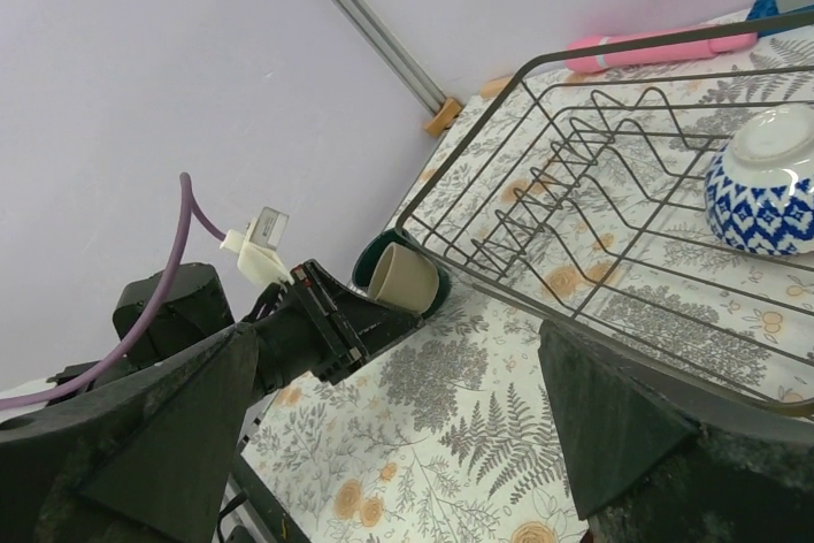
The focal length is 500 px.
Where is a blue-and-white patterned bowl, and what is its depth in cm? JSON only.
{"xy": [795, 169], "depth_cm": 30.5}
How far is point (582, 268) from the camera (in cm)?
47.4
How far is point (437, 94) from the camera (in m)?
0.936
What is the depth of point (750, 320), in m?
0.340
